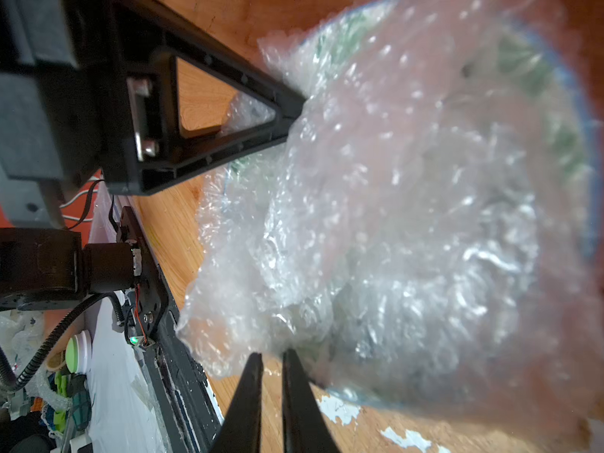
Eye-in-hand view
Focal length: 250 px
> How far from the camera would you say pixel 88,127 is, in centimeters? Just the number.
7.8
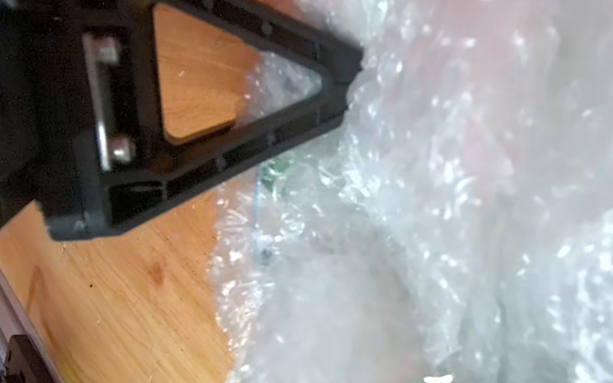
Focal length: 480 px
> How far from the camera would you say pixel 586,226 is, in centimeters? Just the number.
7.1
